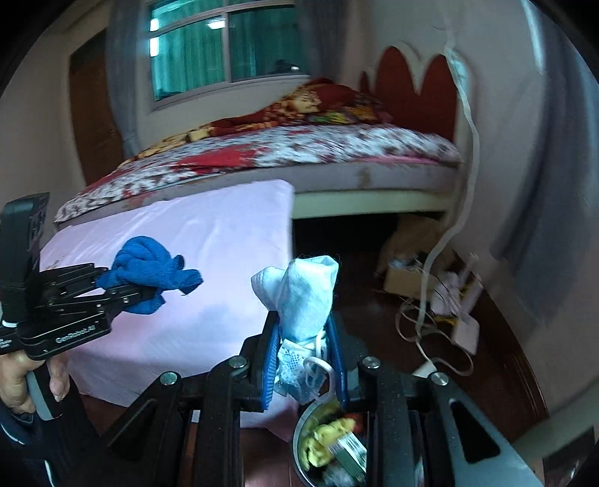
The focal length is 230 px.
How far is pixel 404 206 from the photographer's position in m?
0.818

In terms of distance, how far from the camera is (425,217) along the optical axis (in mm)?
890

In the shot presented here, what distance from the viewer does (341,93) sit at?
1166 millimetres

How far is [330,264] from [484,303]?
36.45 inches

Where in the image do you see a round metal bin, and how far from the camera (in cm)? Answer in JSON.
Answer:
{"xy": [299, 430], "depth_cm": 30.6}

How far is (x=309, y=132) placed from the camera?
0.970 m

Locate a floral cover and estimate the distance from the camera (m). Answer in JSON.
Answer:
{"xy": [299, 150], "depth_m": 0.679}

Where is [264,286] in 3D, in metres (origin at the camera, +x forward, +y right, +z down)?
(0.126, -0.021, 0.015)

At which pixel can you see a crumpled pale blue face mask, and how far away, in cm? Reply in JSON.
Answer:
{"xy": [303, 296], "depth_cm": 9.4}

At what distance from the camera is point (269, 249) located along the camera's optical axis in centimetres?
37.6

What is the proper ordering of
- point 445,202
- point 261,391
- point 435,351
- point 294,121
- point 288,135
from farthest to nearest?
point 294,121, point 288,135, point 445,202, point 435,351, point 261,391

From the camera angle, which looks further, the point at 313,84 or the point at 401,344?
the point at 313,84

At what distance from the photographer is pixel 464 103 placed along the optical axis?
0.563 metres

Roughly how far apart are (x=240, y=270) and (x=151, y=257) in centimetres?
18.0

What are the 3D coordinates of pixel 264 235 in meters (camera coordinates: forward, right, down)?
(0.410, -0.067, -0.043)

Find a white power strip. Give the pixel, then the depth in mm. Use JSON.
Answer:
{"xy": [465, 331], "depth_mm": 615}

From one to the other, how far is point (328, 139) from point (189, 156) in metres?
0.540

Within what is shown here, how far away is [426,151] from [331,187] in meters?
0.387

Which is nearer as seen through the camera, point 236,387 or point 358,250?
point 236,387

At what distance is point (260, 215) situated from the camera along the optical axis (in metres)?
0.474

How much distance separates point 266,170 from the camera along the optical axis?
2.220ft
